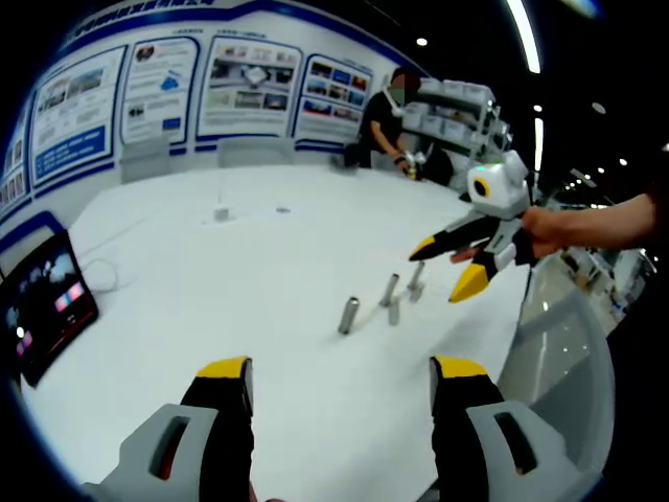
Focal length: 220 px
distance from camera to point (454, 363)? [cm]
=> approx. 8.7 cm
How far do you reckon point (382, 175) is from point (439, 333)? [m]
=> approx. 1.255 m
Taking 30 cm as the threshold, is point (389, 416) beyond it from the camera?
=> no
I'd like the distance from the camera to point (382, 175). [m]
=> approx. 1.368 m
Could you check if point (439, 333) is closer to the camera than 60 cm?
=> yes
